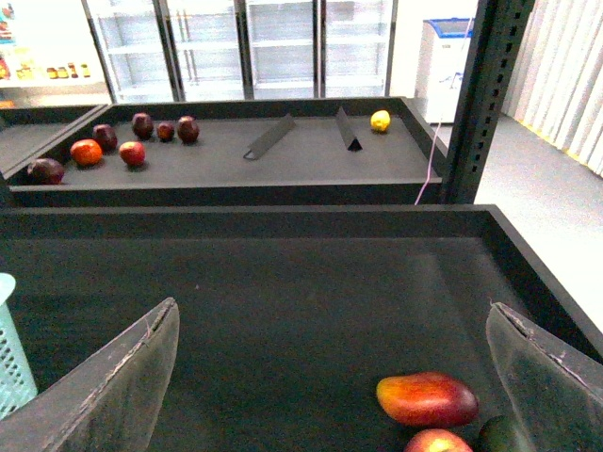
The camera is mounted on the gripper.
Point to a metal post. It may not be in the frame, in which case answer 'unknown'.
=> (480, 94)
What depth does the camera see the spot at pixel (159, 133) at (centimetres)? Number only.
=> 135.1
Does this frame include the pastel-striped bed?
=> no
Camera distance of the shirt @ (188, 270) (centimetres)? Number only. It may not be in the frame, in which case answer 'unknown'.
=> unknown
